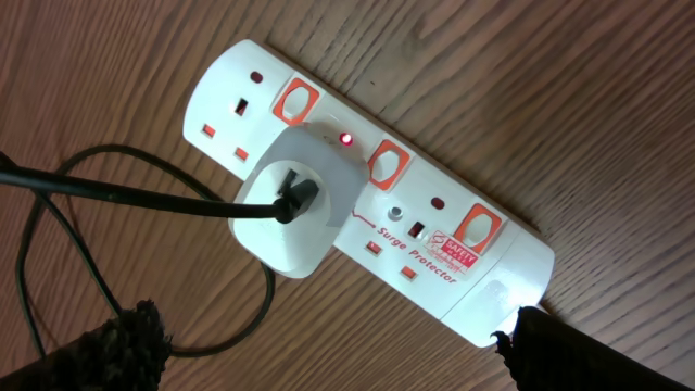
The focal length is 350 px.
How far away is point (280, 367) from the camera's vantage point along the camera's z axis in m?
0.260

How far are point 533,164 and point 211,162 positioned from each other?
7.38 inches

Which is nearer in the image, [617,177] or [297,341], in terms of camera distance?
[617,177]

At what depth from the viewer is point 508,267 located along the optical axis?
6.67 inches

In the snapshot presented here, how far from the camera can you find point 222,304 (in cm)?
25.7

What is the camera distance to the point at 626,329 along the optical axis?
0.626ft

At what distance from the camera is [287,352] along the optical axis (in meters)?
0.254

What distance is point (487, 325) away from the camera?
0.590 feet

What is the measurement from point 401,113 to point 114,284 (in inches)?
10.19

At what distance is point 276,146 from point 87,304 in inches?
10.31

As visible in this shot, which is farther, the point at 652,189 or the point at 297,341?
the point at 297,341

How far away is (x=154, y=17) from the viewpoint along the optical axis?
0.680ft

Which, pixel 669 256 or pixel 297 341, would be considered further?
pixel 297 341

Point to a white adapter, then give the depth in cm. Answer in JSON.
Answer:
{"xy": [291, 244], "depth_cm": 15.6}

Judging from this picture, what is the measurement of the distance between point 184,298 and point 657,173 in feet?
0.986

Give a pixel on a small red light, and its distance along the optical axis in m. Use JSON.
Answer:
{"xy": [345, 139], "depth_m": 0.174}

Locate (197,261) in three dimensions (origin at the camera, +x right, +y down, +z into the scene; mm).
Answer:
(-105, 48, 251)

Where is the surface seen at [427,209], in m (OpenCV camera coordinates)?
(0.041, 0.007, 0.173)

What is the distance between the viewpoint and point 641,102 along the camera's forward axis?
0.161 m
